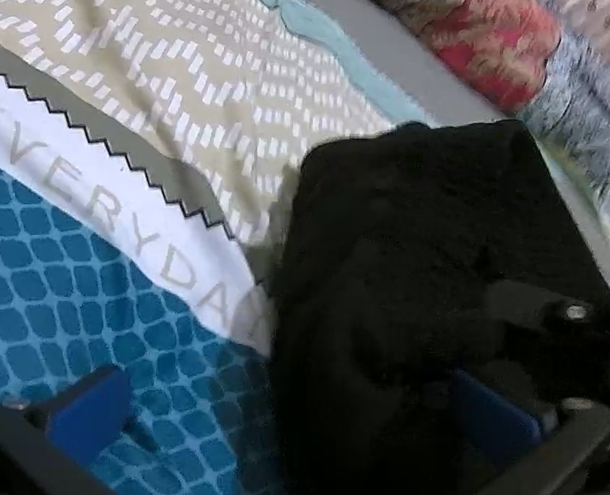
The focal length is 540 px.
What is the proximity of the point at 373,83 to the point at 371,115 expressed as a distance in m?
0.067

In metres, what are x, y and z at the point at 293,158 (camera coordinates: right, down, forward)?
(-0.006, -0.048, 0.293)

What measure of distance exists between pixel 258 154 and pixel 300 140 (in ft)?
0.159

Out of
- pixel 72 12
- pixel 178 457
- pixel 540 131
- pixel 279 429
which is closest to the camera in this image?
pixel 178 457

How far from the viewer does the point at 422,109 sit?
21.25 inches

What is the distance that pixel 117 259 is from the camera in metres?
0.166

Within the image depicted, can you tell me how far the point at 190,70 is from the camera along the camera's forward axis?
25.6 cm

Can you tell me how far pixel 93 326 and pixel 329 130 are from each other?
0.233 m

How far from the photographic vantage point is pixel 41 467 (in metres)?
0.071

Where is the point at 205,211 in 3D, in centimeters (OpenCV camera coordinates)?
(-3.9, -1.4, 20.9)

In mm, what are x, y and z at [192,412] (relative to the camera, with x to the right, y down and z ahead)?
(-33, 49, 153)

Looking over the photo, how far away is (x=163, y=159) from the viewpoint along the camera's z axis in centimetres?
21.0

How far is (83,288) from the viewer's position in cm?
15.0

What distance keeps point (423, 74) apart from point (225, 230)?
0.483 metres

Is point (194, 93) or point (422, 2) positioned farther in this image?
point (422, 2)

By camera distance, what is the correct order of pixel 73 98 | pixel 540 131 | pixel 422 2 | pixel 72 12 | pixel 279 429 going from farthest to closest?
pixel 540 131 > pixel 422 2 > pixel 72 12 > pixel 73 98 > pixel 279 429

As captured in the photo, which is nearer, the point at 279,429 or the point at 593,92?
the point at 279,429

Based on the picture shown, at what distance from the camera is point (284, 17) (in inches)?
16.43

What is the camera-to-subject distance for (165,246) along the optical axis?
0.185m

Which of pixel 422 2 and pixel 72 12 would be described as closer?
pixel 72 12

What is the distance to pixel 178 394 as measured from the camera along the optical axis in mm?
155

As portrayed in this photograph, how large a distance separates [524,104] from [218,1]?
1.990 ft

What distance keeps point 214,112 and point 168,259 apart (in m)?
0.100
